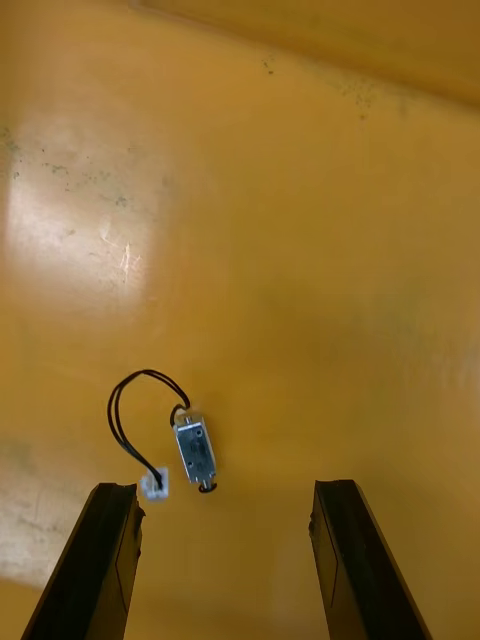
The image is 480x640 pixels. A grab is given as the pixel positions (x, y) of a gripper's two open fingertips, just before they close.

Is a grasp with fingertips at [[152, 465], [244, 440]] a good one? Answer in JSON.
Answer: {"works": true}

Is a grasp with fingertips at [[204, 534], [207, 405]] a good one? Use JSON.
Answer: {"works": false, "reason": "slips"}

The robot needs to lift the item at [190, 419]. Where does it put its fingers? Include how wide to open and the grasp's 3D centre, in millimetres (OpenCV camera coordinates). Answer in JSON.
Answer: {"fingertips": [[151, 460], [241, 445]], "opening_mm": 34, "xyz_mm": [-13, 53, 146]}

